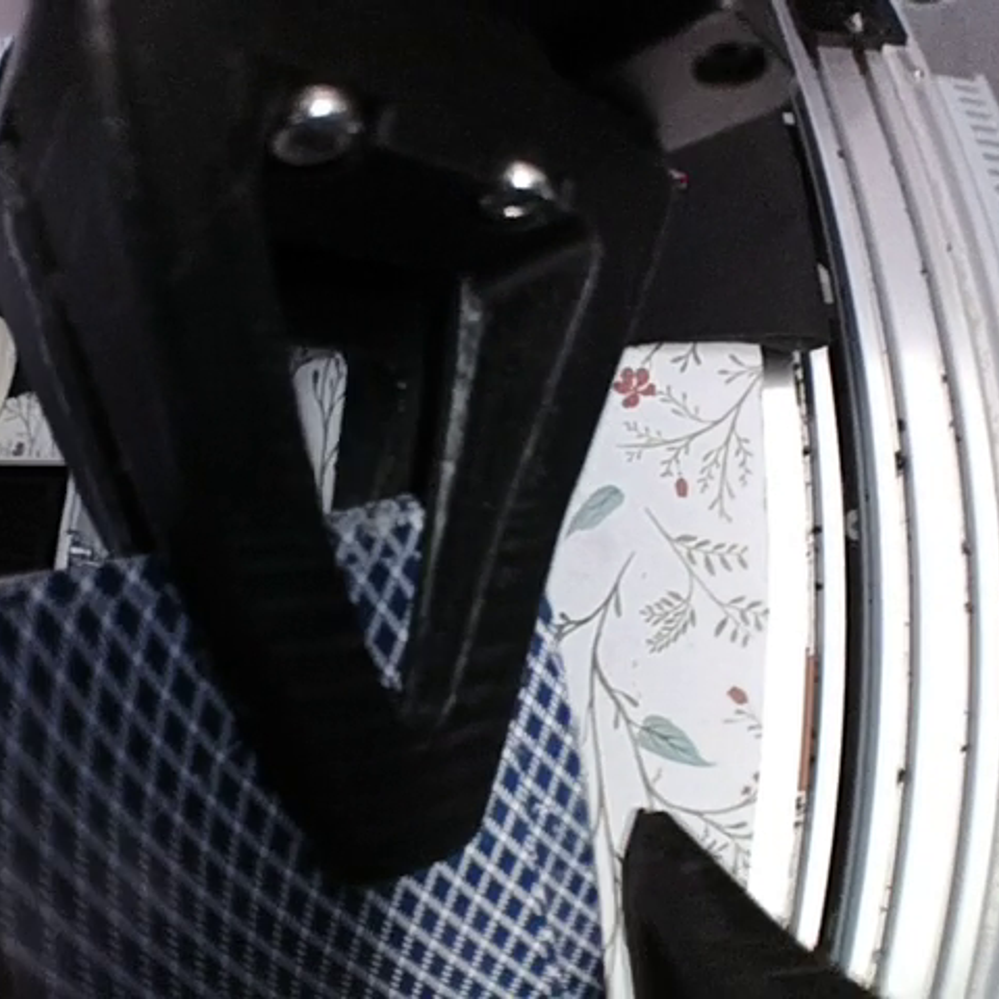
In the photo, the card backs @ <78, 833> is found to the left of the gripper.
